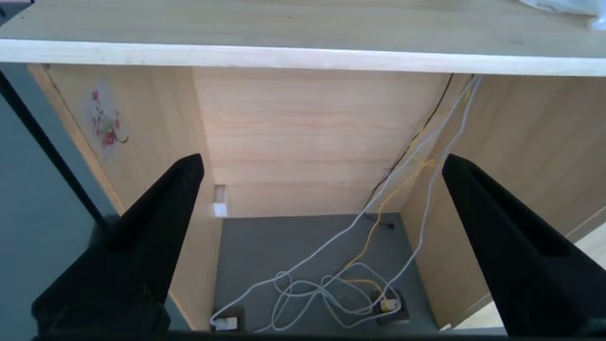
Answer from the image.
Guess how far the surface at <220, 227> is from the lens. Tell me briefly.
It's about 1.226m away.
Find out if the surface at <432, 187> is farther than 2.8m from the camera
True or false?
false
Which is farther out, the surface at <493, 94> or the surface at <370, 244>? Tell me briefly.
The surface at <370, 244> is deeper.
Does the surface at <356, 188> fall at a range of less than 2m from the camera? True or false?
true
Find the depth of the surface at <425, 293>. Tell me briefly.
Approximately 1.190m.
